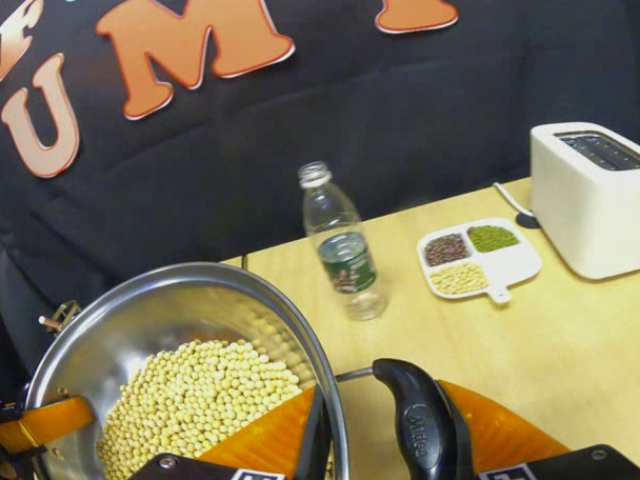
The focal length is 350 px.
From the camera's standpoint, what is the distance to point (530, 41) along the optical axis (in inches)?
19.17

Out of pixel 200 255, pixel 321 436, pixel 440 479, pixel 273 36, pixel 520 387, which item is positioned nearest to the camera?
pixel 440 479

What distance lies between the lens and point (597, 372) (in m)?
0.219

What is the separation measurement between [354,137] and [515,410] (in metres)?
0.583

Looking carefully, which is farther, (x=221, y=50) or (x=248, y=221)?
(x=248, y=221)

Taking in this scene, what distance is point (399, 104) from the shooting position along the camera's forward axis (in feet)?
1.958

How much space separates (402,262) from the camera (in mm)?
485

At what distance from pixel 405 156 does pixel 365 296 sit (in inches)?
15.70

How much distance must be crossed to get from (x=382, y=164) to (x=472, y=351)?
0.477 m

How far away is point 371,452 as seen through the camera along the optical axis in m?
0.252

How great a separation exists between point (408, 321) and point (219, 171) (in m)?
0.486

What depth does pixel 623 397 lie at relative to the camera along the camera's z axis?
179 mm

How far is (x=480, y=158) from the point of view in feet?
2.176

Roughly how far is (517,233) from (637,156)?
22.3 cm

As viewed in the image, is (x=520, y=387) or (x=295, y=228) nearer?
(x=520, y=387)

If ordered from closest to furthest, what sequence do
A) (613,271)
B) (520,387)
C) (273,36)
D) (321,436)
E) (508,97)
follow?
(321,436)
(520,387)
(613,271)
(273,36)
(508,97)

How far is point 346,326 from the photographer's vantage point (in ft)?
1.357

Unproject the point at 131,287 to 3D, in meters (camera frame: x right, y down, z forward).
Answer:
(-0.157, 0.043, 0.243)

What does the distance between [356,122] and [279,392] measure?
1.852 feet

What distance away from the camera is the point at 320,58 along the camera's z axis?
21.00 inches

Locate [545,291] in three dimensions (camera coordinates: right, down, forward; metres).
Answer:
(0.270, 0.071, 0.336)

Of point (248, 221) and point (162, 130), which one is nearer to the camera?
point (162, 130)

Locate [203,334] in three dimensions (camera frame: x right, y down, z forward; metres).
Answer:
(-0.095, 0.084, 0.249)
